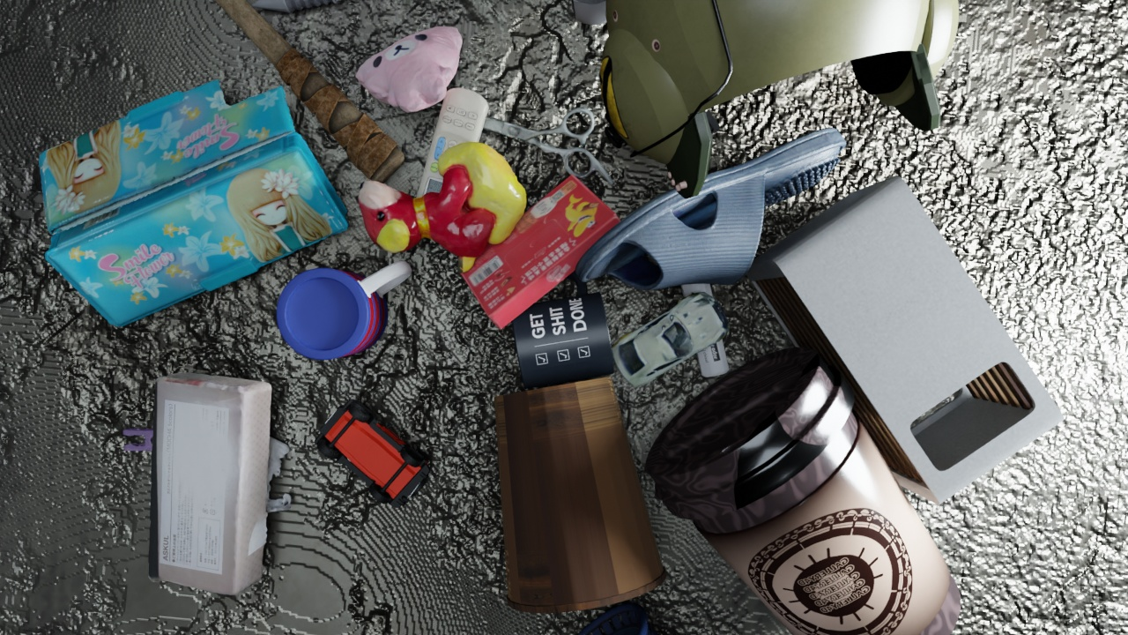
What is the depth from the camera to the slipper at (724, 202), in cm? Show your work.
Edges: (574, 273), (838, 162)
True size across the line of sight ≈ 23.4 cm
Apparent size = √((838 − 574)² + (273 − 162)²) = 286 px
Focal length ≈ 810 px
Depth = focal length × true size ÷ apparent size = 810 × 23.4 ÷ 286 = 66.3 cm
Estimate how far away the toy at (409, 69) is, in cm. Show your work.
Edges: (357, 69), (457, 69)
True size across the line of sight ≈ 8.5 cm
Apparent size = 457 − 357 = 100 px
Depth = focal length × true size ÷ apparent size = 810 × 8.5 ÷ 100 = 68.8 cm
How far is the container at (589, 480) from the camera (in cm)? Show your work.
Edges: (579, 382), (579, 611)
True size across the line of sight ≈ 19.0 cm
Apparent size = 611 − 382 = 229 px
Depth = focal length × true size ÷ apparent size = 810 × 19.0 ÷ 229 = 67.2 cm
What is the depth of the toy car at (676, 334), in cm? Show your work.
Edges: (618, 369), (721, 308)
True size across the line of sight ≈ 10.4 cm
Apparent size = √((721 − 618)² + (369 − 308)²) = 120 px
Depth = focal length × true size ÷ apparent size = 810 × 10.4 ÷ 120 = 70.2 cm
